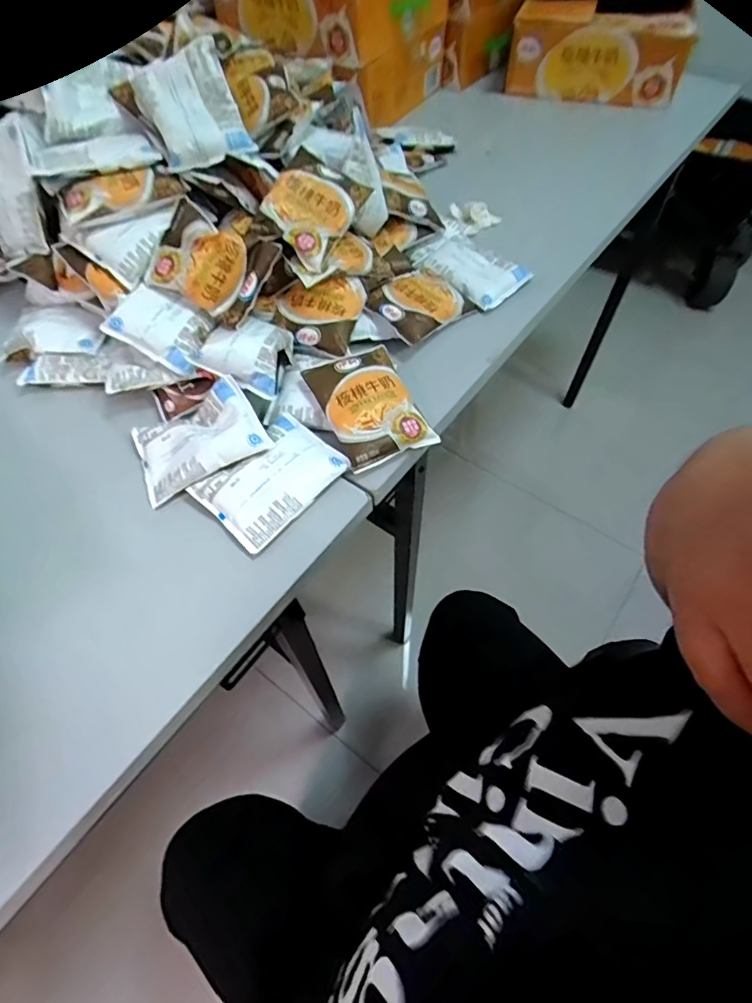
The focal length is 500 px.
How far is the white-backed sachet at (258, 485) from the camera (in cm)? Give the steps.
Edges: (221, 524), (315, 434)
True size ≈ 12.6 cm
Apparent size = √((315 - 221)² + (524 - 434)²) = 130 px
Distance = focal length × true size / apparent size = 500 × 12.6 / 130 = 48.5 cm
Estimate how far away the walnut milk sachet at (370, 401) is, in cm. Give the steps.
Edges: (341, 357), (394, 455)
True size ≈ 11.5 cm
Apparent size = √((394 - 341)² + (455 - 357)²) = 111 px
Distance = focal length × true size / apparent size = 500 × 11.5 / 111 = 51.8 cm
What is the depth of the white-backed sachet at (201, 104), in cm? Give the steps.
Edges: (170, 56), (214, 165)
True size ≈ 12.4 cm
Apparent size = √((214 - 170)² + (165 - 56)²) = 118 px
Distance = focal length × true size / apparent size = 500 × 12.4 / 118 = 52.5 cm
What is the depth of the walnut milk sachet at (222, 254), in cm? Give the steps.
Edges: (165, 233), (265, 282)
True size ≈ 11.6 cm
Apparent size = √((265 - 165)² + (282 - 233)²) = 111 px
Distance = focal length × true size / apparent size = 500 × 11.6 / 111 = 52.3 cm
